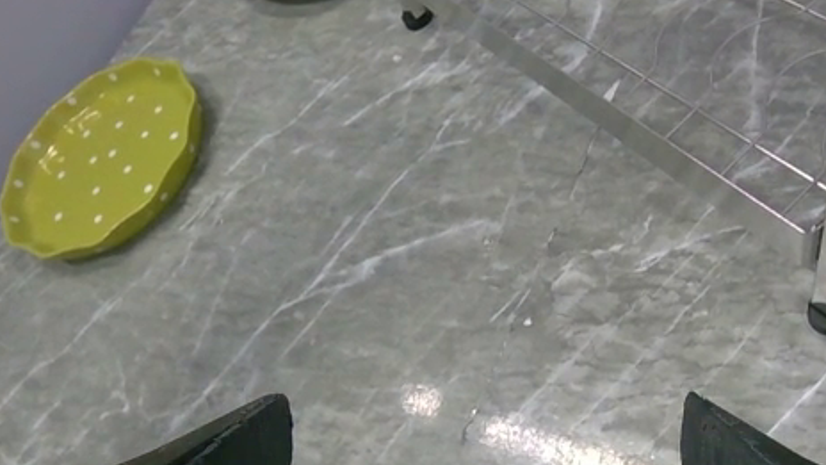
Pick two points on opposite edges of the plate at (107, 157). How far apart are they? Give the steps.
Physical span ~ 19.2 cm
Edges: (18, 247), (187, 78)
Span in pixels = sqrt((187 - 18)**2 + (247 - 78)**2) = 239 px
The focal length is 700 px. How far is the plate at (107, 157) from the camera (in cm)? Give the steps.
Depth = focal length * physical span / span in pixels = 700 * 19.2 / 239 = 56.2 cm
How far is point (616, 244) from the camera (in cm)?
40.3
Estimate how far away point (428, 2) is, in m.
0.506
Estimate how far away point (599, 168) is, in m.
0.428
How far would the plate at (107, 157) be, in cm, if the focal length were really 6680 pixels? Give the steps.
Depth = focal length * physical span / span in pixels = 6680 * 19.2 / 239 = 536.6 cm
